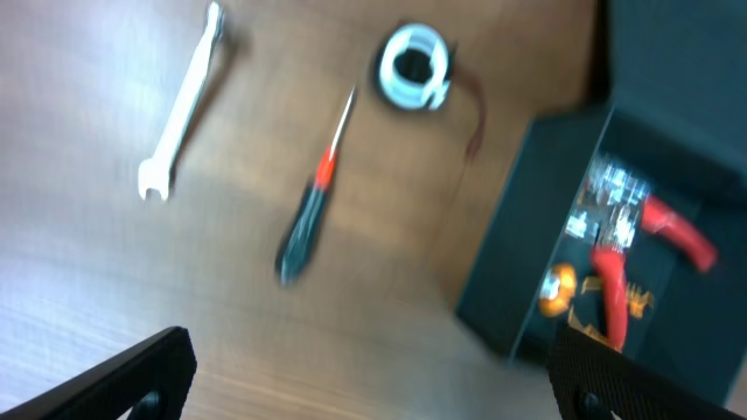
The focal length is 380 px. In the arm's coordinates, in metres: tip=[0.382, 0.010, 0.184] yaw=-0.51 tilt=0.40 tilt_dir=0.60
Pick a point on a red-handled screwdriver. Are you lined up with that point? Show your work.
Red-handled screwdriver: at (299, 240)
Where the gripper would land: (323, 229)
Offset right in the picture: about -0.019 m
Offset up in the picture: about -0.006 m
Picture right, in the arm's axes = (cos(yaw), sin(yaw)) = (cos(-0.51), sin(-0.51)) = (0.873, -0.488)
Picture up, in the arm's axes = (-sin(yaw), cos(yaw)) = (0.488, 0.873)
Move = offset right * picture right + offset up * picture up = -0.019 * (0.873, -0.488) + (-0.006) * (0.488, 0.873) = (-0.020, 0.004) m
Goal = tip + move = (0.382, 0.010) + (-0.020, 0.004) = (0.362, 0.014) m
Length of the move = sqrt((-0.020)^2 + 0.004^2) = 0.02040 m
Lined up (within 0.02 m)? 0.02040 >= 0.02, so no
